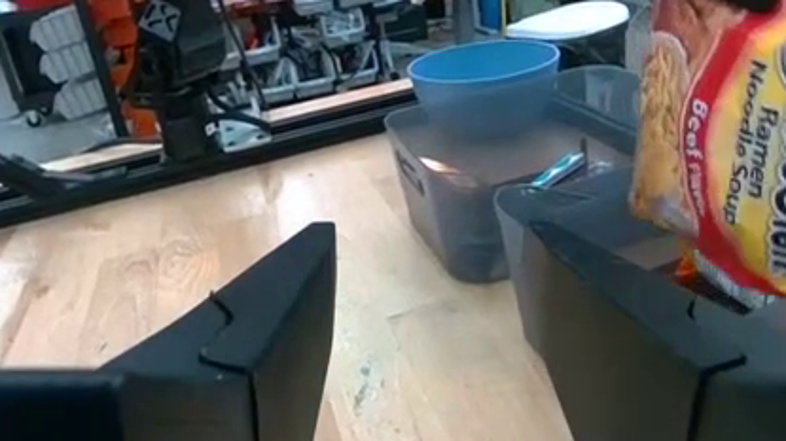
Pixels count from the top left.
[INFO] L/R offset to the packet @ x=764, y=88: 143 millimeters to the right
